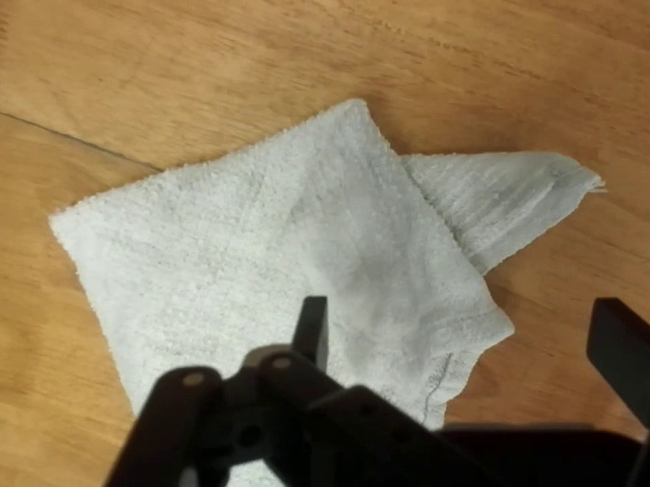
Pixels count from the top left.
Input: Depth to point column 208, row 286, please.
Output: 233 mm
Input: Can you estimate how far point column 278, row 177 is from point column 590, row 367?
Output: 184 mm
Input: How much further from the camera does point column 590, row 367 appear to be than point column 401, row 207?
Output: 39 mm
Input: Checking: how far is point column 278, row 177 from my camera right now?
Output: 220 mm
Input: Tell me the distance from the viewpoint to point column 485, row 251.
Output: 219 mm
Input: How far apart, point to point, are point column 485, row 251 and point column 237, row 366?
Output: 130 mm
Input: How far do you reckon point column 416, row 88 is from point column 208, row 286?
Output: 130 mm
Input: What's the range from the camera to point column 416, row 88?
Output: 218 mm
